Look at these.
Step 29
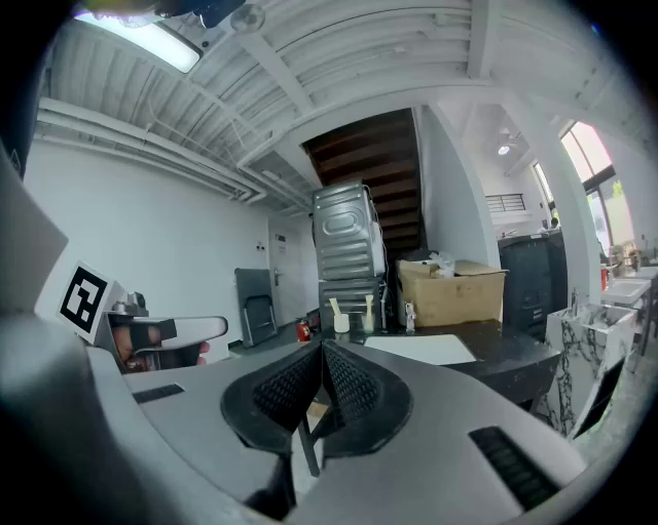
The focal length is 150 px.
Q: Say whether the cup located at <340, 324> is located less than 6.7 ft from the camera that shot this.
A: yes
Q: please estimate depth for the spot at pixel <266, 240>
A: roughly 8.8 ft
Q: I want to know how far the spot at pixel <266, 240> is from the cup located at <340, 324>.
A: roughly 7.6 ft
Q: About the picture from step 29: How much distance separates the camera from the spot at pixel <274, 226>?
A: roughly 9.5 ft
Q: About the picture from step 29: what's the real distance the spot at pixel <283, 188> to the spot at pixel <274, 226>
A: roughly 2.9 ft
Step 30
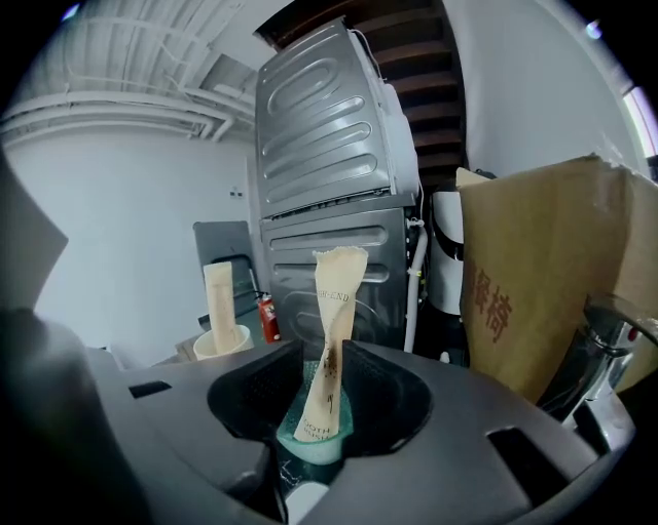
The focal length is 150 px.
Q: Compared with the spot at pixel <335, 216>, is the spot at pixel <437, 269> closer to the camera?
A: no
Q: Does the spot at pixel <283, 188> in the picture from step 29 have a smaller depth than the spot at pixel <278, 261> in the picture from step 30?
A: no
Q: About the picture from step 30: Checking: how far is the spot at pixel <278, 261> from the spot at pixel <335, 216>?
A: roughly 0.9 ft
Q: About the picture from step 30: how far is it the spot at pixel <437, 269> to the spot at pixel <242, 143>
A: roughly 8.9 ft
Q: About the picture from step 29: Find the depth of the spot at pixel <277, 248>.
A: roughly 9.6 ft
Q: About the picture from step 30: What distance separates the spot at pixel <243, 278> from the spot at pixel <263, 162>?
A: roughly 4.9 ft
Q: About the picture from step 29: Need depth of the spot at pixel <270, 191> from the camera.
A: roughly 7.4 ft
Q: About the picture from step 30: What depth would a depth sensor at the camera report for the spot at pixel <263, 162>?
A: roughly 1.6 ft
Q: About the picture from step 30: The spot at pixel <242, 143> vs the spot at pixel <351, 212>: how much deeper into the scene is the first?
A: roughly 4.4 ft
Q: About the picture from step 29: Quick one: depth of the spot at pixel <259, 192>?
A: roughly 7.2 ft
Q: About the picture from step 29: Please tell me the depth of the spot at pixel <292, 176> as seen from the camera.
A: roughly 7.7 ft
